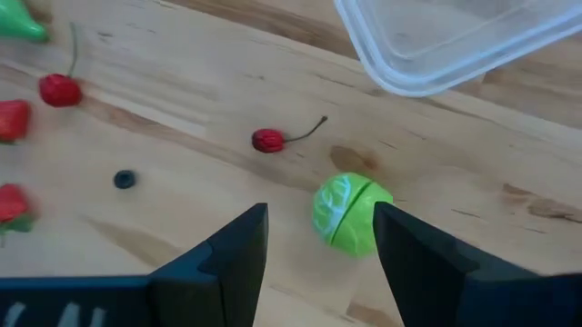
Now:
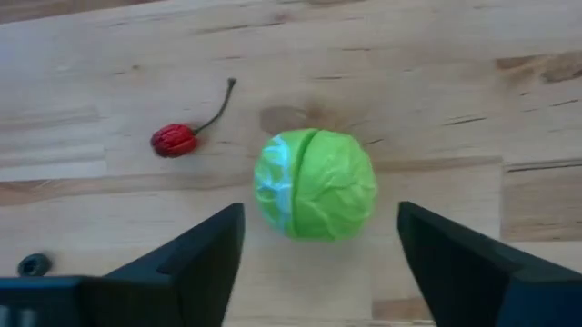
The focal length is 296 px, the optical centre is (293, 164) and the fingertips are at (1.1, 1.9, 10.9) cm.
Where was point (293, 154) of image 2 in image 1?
[353, 193]
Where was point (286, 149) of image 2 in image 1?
[350, 188]
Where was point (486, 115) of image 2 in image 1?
[482, 216]
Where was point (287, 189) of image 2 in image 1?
[341, 213]
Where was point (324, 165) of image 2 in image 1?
[369, 209]
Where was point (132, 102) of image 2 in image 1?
[246, 99]
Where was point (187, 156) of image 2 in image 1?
[270, 154]
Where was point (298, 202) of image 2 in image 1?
[343, 224]
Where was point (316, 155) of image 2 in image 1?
[366, 200]
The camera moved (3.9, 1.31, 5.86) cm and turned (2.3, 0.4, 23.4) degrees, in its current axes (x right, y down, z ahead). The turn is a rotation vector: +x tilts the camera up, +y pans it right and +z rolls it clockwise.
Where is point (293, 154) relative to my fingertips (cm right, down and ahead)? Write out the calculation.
In image 1: (353, 193)
Lens distortion: small
With the camera's turn undone = (353, 193) rotated by (-2.3, -0.4, -23.4) degrees = (360, 179)
Shift in x = 360 - 293 = 67 px
Pixels from centre = 360 - 293 = 67 px
Depth = (focal length · move right - pixels from centre · move ahead) / shift = (296 · 3.9 - 67 · 5.86) / 67 = (1154.4 - 392.62) / 67 = 761.78 / 67 = 11.4 cm
Right of the camera = (x - centre x) · depth / focal length = (293 - 293) · 11.4 / 296 = 0.0 cm
Down from the camera = (y - centre y) · depth / focal length = (154 - 164) · 11.4 / 296 = -0.4 cm
From the fingertips = (right, down, depth) - fingertips = (0.0, -0.4, 11.4) - (1.1, 1.9, 10.9) = (-1.1, -2.3, 0.5) cm
Would the fingertips close on that exact spot? no
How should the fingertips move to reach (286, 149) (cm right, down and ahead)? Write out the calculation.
In image 1: (350, 188)
Lens distortion: small
With the camera's turn undone = (350, 188) rotated by (-2.3, -0.4, -23.4) degrees = (355, 175)
Shift in x = 355 - 286 = 69 px
Pixels from centre = 355 - 293 = 62 px
Depth = (focal length · move right - pixels from centre · move ahead) / shift = (296 · 3.9 - 62 · 5.86) / 69 = (1154.4 - 363.32) / 69 = 791.08 / 69 = 11.5 cm
Right of the camera = (x - centre x) · depth / focal length = (286 - 293) · 11.5 / 296 = -0.3 cm
Down from the camera = (y - centre y) · depth / focal length = (149 - 164) · 11.5 / 296 = -0.6 cm
From the fingertips = (right, down, depth) - fingertips = (-0.3, -0.6, 11.5) - (1.1, 1.9, 10.9) = (-1.4, -2.5, 0.6) cm
Would the fingertips close on that exact spot? no
